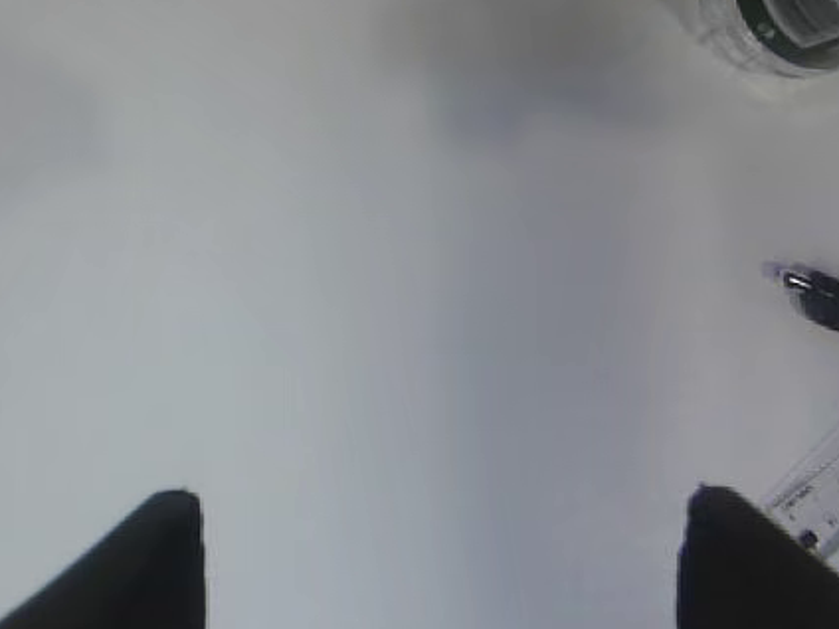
In the gripper frame, where vertically is the barcode at (806, 6) compared with the gripper's line of pointing? Give it in cm. Answer in a sentence.
Shift 5.2 cm up to line up.
Robot, how far are your fingertips from the black pen at (832, 303)? Give it in cm. Tell me briefly.
24.6 cm from the fingertips.
Distance of the barcode at (806, 6) from the lens? Give it in cm. Answer in a sentence.
The camera is 26.3 cm from the barcode at (806, 6).
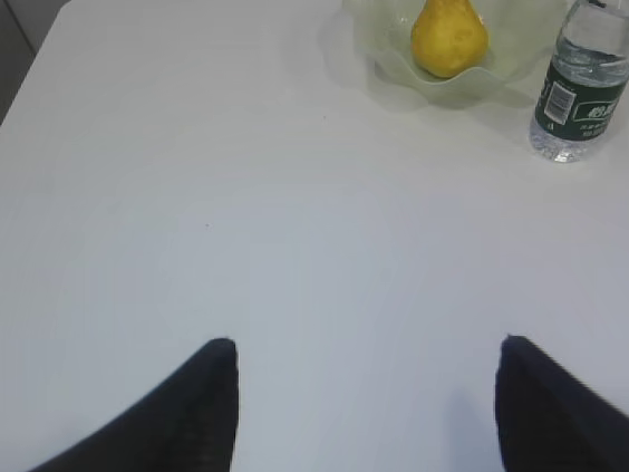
In the gripper frame, where vertically is the bottle at (603, 32) compared with the gripper's line of pointing? Give it in cm. Answer in a sentence.
Shift 6.3 cm up to line up.
Distance of the bottle at (603, 32) from the lens? Give it in cm. Answer in a sentence.
The camera is 38.7 cm from the bottle at (603, 32).
